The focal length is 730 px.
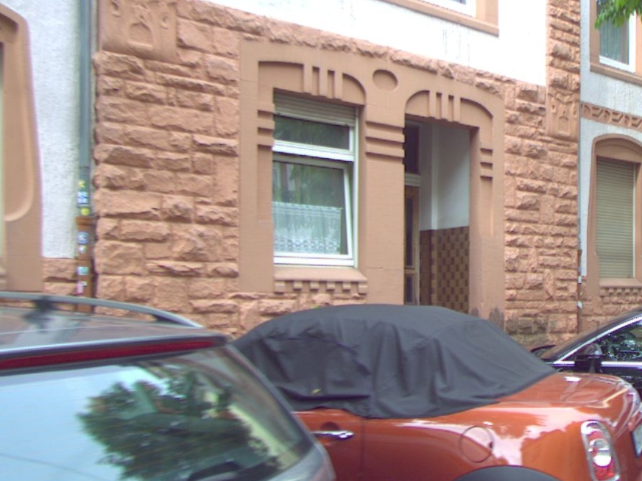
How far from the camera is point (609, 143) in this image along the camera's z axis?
1153cm

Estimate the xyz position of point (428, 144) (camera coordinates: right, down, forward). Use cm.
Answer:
(162, -138, 1087)

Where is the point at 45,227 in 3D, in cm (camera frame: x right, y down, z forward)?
(-255, -10, 740)

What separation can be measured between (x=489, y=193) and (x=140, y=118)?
4.64 metres

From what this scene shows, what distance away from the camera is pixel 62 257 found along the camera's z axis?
7.44 metres

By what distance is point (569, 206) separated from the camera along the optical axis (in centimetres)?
1060

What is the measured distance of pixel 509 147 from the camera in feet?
32.9

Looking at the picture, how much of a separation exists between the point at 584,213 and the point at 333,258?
15.0 ft

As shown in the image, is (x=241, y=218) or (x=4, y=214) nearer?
(x=4, y=214)

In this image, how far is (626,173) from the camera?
470 inches

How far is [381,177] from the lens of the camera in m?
9.02

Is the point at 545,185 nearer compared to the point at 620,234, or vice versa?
the point at 545,185

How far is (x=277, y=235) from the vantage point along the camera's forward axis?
8.74m

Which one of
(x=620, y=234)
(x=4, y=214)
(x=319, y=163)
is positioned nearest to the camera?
(x=4, y=214)

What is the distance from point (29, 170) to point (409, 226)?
5.51m

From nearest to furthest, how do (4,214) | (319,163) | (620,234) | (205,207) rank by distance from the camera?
1. (4,214)
2. (205,207)
3. (319,163)
4. (620,234)

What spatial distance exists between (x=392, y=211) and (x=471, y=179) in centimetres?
158

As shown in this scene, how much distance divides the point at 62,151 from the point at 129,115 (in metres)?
0.70

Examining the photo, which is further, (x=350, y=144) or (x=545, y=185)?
(x=545, y=185)

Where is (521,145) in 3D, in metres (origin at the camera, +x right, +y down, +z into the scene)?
(2.84, -1.30, 10.14)

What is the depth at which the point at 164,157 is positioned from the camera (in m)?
7.73

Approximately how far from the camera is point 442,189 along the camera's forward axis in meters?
10.7

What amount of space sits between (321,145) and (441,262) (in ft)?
9.15
